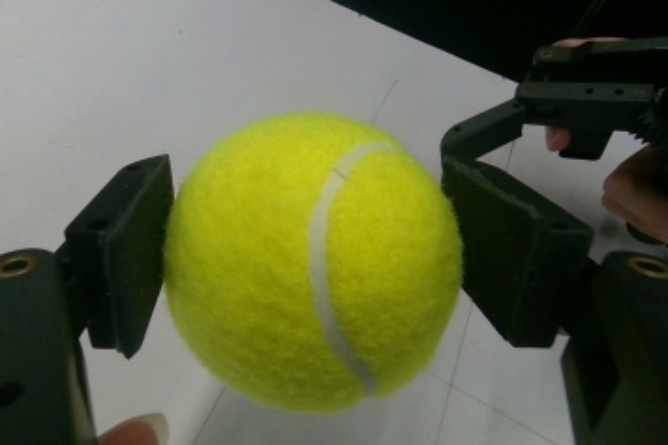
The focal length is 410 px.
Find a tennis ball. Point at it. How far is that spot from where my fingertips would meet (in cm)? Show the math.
Where the fingertips would meet: pixel (297, 202), depth ≈ 10.8 cm
Tennis ball: pixel (314, 248), depth ≈ 5.9 cm
Ahead = object depth - fingertip depth = 5.9 - 10.8 = -4.9 cm
Right of the fingertips ≈ 0.0 cm
Down from the fingertips ≈ 0.9 cm
Total distance = √(ahead² + right² + down²) = √((-4.9)² + 0.0² + 0.9²) = 5.0 cm
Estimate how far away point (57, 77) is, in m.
0.248
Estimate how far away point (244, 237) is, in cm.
6.1
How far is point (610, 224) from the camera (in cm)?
26.2
